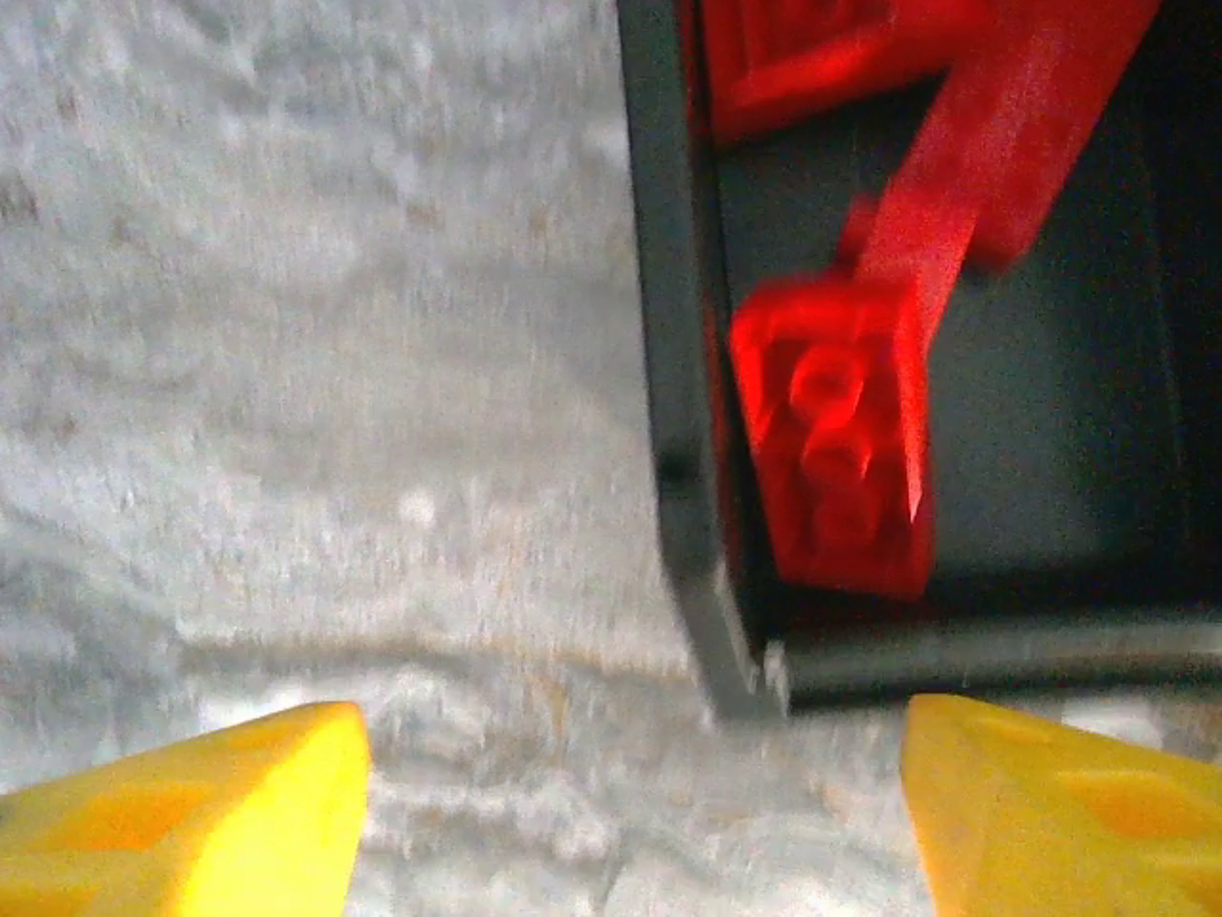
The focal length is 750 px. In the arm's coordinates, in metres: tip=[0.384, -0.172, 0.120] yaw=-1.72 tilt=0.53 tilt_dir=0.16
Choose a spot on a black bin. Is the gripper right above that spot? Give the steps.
Black bin: at (669, 383)
Going straight down, the gripper lands at: (699, 617)
Offset right in the picture ≈ 0.002 m
Offset up in the picture ≈ 0.048 m
Picture right, in the arm's axes = (cos(yaw), sin(yaw)) = (cos(-1.72), sin(-1.72)) = (-0.149, -0.989)
Picture up, in the arm's axes = (-sin(yaw), cos(yaw)) = (0.989, -0.149)
Move = offset right × picture right + offset up × picture up = 0.002 × (-0.149, -0.989) + 0.048 × (0.989, -0.149) = (0.047, -0.009) m
New position = tip + move = (0.384, -0.172) + (0.047, -0.009) = (0.431, -0.181) m
Distance to move = √(0.047² + (-0.009)²) = 0.048 m
Lined up (within 0.02 m)? 0.048 ≥ 0.02, so no
